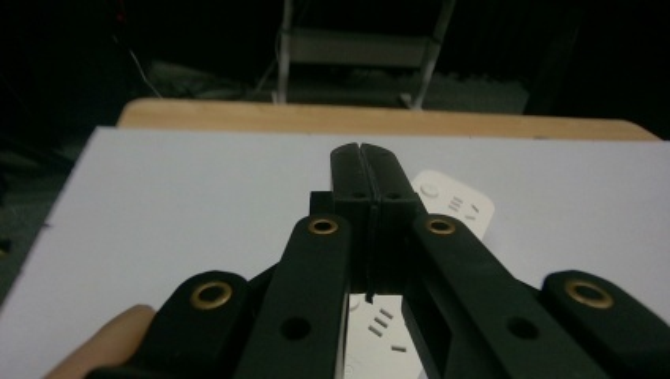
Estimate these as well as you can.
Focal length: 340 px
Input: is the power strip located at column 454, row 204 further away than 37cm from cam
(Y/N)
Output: N
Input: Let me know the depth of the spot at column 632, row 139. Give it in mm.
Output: 550mm
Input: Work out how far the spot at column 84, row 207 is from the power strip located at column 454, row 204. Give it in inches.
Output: 11.1in
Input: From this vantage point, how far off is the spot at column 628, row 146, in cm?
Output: 49.6cm
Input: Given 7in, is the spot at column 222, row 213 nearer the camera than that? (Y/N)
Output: N
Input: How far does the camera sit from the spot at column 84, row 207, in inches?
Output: 10.0in
